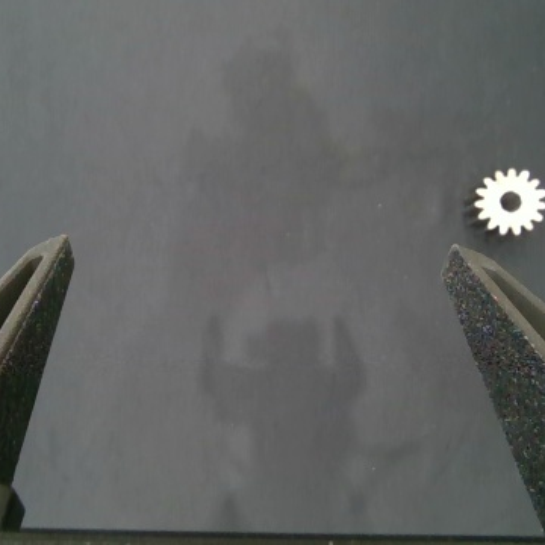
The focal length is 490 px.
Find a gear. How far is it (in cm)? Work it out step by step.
Position in the image: (512, 203)
Endpoints: (507, 231), (513, 169)
Apparent span = sqrt((513 - 507)^2 + (231 - 169)^2) = 62 px
Real span: about 4.9 cm
Distance = focal length * real span / apparent span = 490 * 4.9 / 62 = 38.7 cm
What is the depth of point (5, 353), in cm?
8.4
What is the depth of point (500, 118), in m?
0.408
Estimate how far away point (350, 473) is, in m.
0.405
